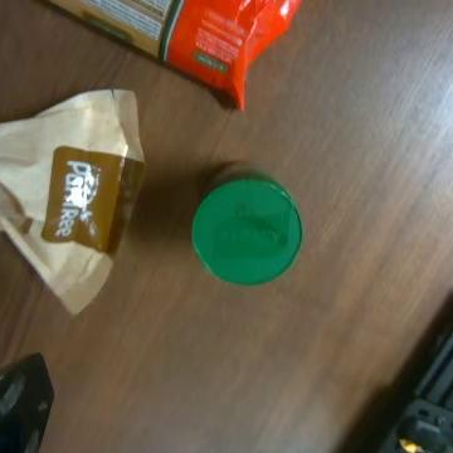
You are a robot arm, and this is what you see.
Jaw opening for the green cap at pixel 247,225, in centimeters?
About 6.3 cm
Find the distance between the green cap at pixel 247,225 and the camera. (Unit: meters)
About 0.239 m
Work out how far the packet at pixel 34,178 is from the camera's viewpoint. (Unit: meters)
About 0.249 m
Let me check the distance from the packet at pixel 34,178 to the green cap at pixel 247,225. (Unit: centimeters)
About 13.4 cm
